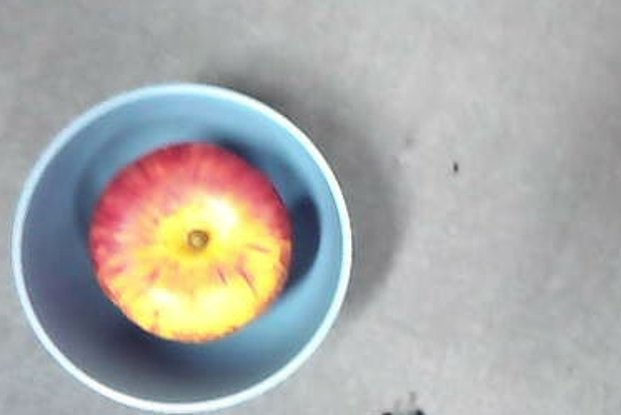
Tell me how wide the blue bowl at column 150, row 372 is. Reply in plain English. The width of the blue bowl at column 150, row 372 is 12.1 cm.
